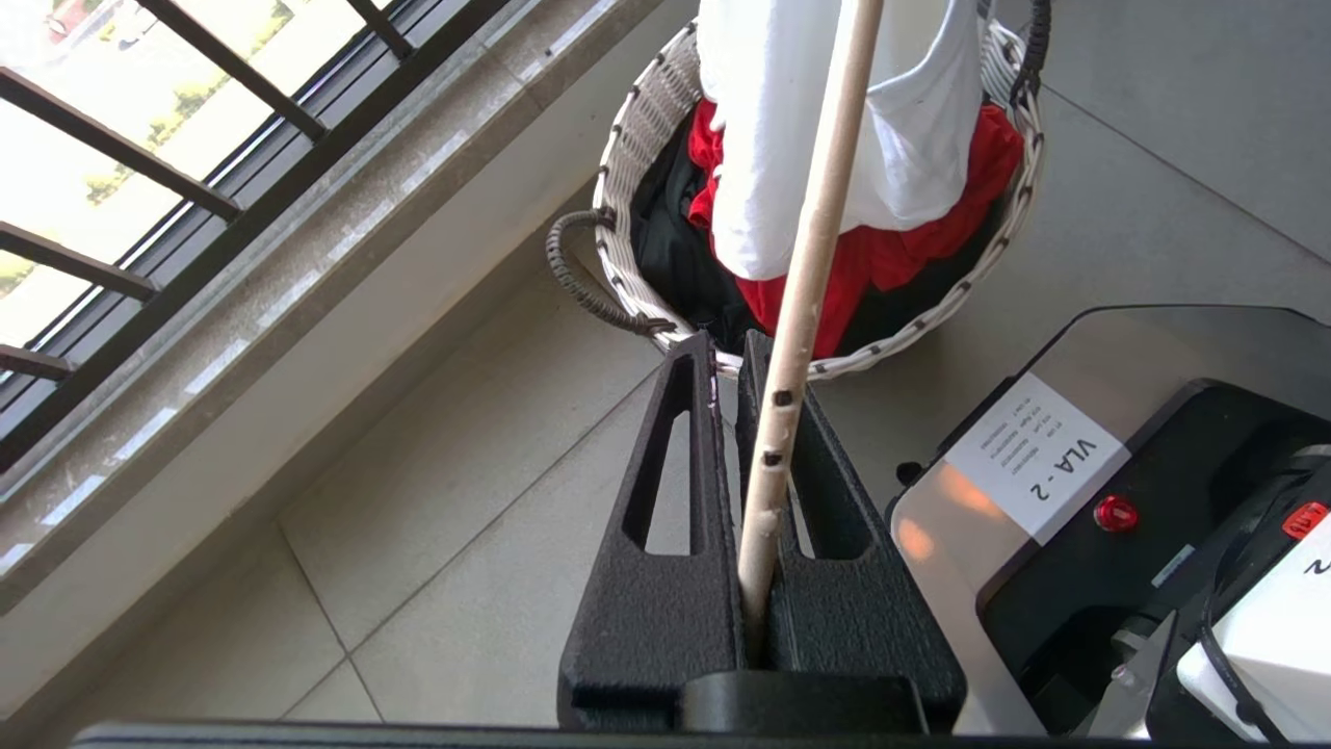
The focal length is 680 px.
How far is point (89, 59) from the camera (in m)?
0.607
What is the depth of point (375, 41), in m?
0.739
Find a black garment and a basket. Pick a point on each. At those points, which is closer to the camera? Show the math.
Black garment: at (889, 308), depth: about 55.8 cm
Basket: at (668, 89), depth: about 65.7 cm
Compare the depths: 55.8 < 65.7
Closer to the camera: black garment
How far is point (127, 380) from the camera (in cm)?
78.1
